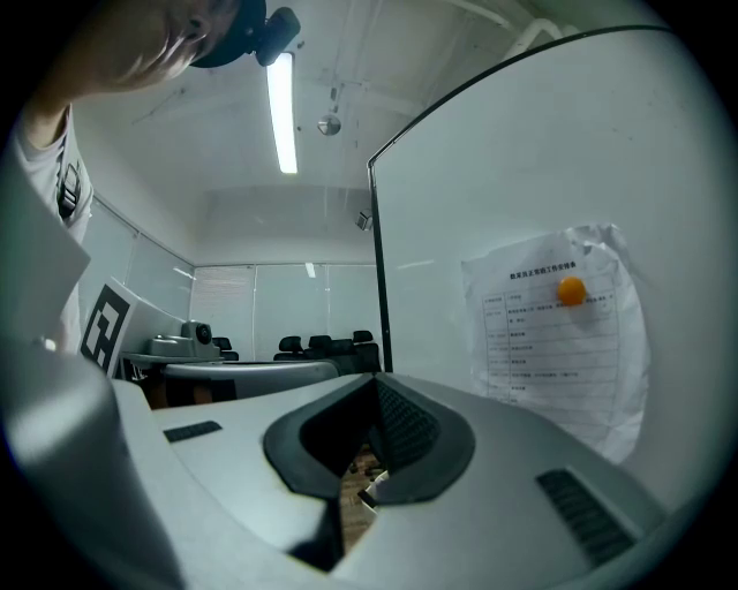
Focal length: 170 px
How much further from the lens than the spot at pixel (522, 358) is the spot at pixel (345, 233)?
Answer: About 2.79 m further away.
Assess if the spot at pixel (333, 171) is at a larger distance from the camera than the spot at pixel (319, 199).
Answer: No.
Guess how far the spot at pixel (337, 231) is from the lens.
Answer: Depth: 2.91 m.
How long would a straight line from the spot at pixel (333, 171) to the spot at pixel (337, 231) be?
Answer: Estimated: 0.98 m.
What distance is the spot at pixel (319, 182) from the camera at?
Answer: I'd estimate 2.51 m.
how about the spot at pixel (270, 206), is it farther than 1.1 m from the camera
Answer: Yes.
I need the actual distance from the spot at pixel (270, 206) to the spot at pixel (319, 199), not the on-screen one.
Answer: That's roughly 0.89 m.
